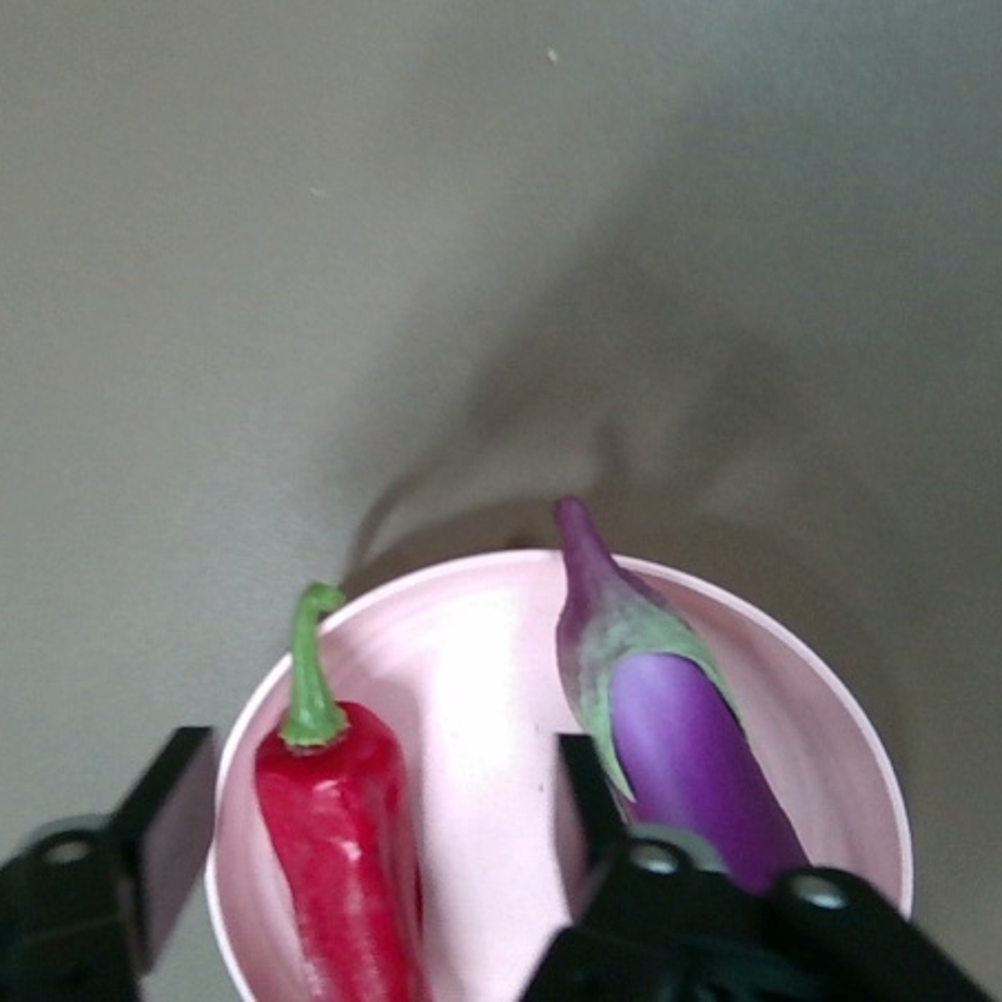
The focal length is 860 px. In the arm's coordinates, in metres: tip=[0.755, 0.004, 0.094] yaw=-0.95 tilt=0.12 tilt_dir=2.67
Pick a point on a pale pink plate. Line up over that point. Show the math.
Pale pink plate: pixel (479, 657)
Where the gripper would land: (437, 646)
Gap right in the image ≈ 0.013 m
Gap up in the image ≈ -0.004 m
Image right, in the arm's axes = (cos(yaw), sin(yaw)) = (cos(-0.95), sin(-0.95)) = (0.582, -0.813)
Image up, in the arm's axes = (-sin(yaw), cos(yaw)) = (0.813, 0.582)
Move = gap right · image right + gap up · image up = 0.013 · (0.582, -0.813) + (-0.004) · (0.813, 0.582) = (0.004, -0.013) m
Goal = tip + move = (0.755, 0.004) + (0.004, -0.013) = (0.759, -0.009) m
Length of the move = √(0.004² + (-0.013)²) = 0.014 m
Already lined up (within 0.02 m)? 0.014 < 0.02, so yes
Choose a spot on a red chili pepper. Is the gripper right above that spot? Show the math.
Red chili pepper: pixel (342, 839)
Where the gripper would land: (437, 646)
Gap right in the image ≈ -0.022 m
Gap up in the image ≈ -0.043 m
Image right, in the arm's axes = (cos(yaw), sin(yaw)) = (cos(-0.95), sin(-0.95)) = (0.582, -0.813)
Image up, in the arm's axes = (-sin(yaw), cos(yaw)) = (0.813, 0.582)
Move = gap right · image right + gap up · image up = -0.022 · (0.582, -0.813) + (-0.043) · (0.813, 0.582) = (-0.048, -0.007) m
Goal = tip + move = (0.755, 0.004) + (-0.048, -0.007) = (0.707, -0.003) m
Length of the move = √((-0.048)² + (-0.007)²) = 0.049 m
Lined up (within 0.02 m)? 0.049 ≥ 0.02, so no
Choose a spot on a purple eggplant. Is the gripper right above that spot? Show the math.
Purple eggplant: pixel (679, 743)
Where the gripper would land: (437, 646)
Gap right in the image ≈ 0.062 m
Gap up in the image ≈ -0.008 m
Image right, in the arm's axes = (cos(yaw), sin(yaw)) = (cos(-0.95), sin(-0.95)) = (0.582, -0.813)
Image up, in the arm's axes = (-sin(yaw), cos(yaw)) = (0.813, 0.582)
Move = gap right · image right + gap up · image up = 0.062 · (0.582, -0.813) + (-0.008) · (0.813, 0.582) = (0.030, -0.055) m
Goal = tip + move = (0.755, 0.004) + (0.030, -0.055) = (0.785, -0.051) m
Length of the move = √(0.030² + (-0.055)²) = 0.063 m
Lined up (within 0.02 m)? 0.063 ≥ 0.02, so no
